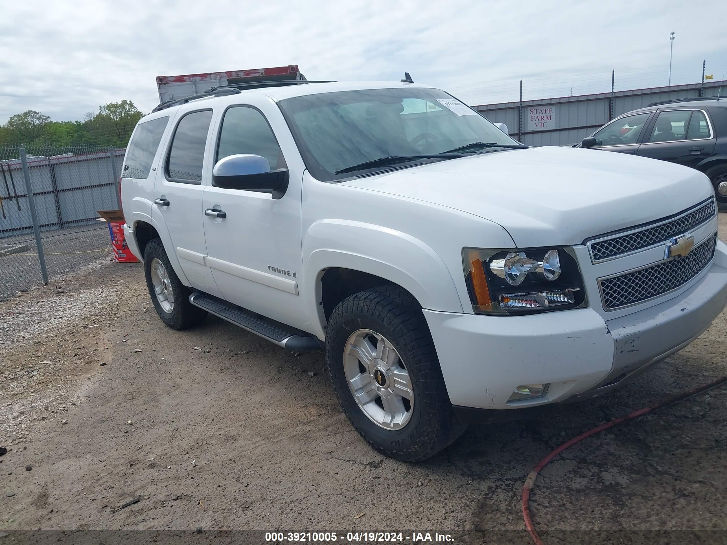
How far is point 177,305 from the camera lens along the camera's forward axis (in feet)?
17.0

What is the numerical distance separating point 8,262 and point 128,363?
709cm

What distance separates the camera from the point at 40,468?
130 inches

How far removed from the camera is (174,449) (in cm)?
335

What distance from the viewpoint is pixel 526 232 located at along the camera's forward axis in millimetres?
2277

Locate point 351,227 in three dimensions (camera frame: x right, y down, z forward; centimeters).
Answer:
(-6, -22, 281)

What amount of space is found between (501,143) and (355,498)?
251cm

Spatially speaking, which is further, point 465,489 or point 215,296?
point 215,296

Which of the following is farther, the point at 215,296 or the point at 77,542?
the point at 215,296

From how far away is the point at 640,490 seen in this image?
2498 millimetres

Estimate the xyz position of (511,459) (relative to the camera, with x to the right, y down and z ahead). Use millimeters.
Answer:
(736, 929, 2869)

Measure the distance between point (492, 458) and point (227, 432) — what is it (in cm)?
158

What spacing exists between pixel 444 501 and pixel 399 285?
3.27 ft

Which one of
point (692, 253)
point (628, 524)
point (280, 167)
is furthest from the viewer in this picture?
point (280, 167)

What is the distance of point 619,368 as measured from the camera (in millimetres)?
2354

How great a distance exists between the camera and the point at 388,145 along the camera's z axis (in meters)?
3.42

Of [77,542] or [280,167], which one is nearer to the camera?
[77,542]

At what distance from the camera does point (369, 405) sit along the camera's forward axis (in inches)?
120

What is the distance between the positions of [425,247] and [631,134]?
826 centimetres

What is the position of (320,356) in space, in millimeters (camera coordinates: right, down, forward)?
(-336, 662, 4531)

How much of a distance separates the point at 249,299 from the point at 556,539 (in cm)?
239

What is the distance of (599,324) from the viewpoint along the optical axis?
2.29 meters

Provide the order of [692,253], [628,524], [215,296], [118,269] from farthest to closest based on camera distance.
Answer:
[118,269], [215,296], [692,253], [628,524]
